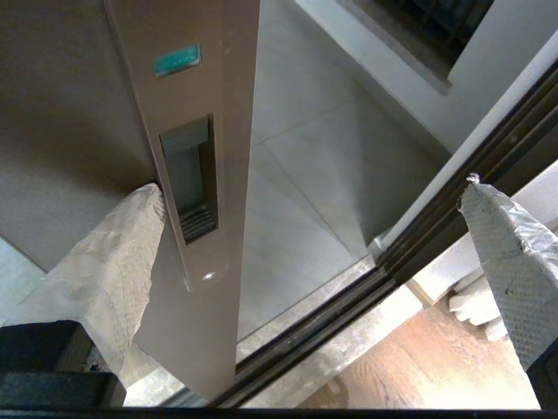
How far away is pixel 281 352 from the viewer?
1.071 metres

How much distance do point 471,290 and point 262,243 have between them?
65.9 cm

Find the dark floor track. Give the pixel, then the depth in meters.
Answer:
(350, 302), 1.193 meters

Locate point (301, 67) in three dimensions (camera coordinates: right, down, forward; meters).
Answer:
(0.102, -0.636, 1.698)

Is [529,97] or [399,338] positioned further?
[399,338]

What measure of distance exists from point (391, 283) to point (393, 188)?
0.401 m

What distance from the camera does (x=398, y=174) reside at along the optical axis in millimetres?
1493

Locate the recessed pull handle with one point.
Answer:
(190, 177)

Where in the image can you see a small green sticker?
[176,59]

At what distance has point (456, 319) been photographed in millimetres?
1213

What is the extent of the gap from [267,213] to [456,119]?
2.631 feet

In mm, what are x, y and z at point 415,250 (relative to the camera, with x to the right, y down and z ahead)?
(385, 116, 1064)

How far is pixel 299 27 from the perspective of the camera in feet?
5.944

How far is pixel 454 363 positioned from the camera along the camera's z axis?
1.146m

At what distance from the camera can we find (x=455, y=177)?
0.821 meters

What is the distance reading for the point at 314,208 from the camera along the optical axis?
1.372 metres

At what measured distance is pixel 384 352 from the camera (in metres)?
1.132

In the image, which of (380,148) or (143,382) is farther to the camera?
(380,148)

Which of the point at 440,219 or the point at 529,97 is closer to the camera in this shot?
the point at 529,97

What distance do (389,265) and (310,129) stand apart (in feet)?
2.111
